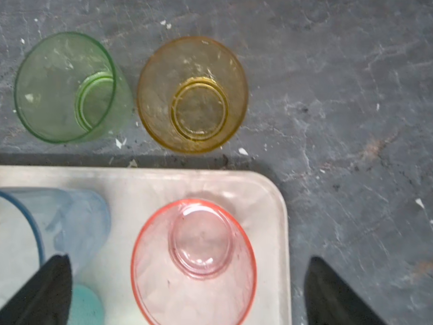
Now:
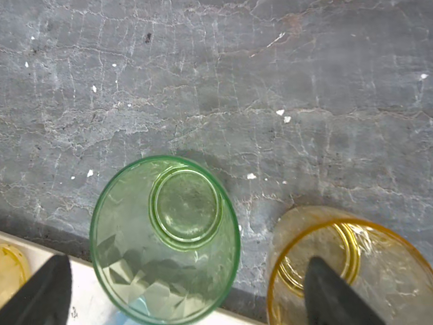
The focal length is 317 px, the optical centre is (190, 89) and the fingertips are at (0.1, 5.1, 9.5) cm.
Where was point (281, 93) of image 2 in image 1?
[162, 10]
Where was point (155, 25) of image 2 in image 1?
out of view
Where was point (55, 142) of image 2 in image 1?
out of view
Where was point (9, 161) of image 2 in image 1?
out of view
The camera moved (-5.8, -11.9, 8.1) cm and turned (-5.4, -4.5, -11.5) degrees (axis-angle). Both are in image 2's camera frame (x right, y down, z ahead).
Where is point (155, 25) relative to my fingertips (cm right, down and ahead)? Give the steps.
In image 1: out of view, so can't triangulate
Depth ~ 28.2 cm
Right of the camera ~ -3.1 cm
Down from the camera ~ -5.4 cm
From the fingertips = (right, down, depth) - fingertips = (-3.1, -5.4, 28.2) - (0.1, 5.1, 9.5) = (-3.2, -10.5, 18.7) cm
Would the fingertips close on that exact spot? no
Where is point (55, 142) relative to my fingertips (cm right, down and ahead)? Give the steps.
In image 1: out of view, so can't triangulate
Depth ~ 28.3 cm
Right of the camera ~ -12.0 cm
Down from the camera ~ 4.4 cm
From the fingertips = (right, down, depth) - fingertips = (-12.0, 4.4, 28.3) - (0.1, 5.1, 9.5) = (-12.1, -0.7, 18.8) cm
Would the fingertips close on that exact spot? no
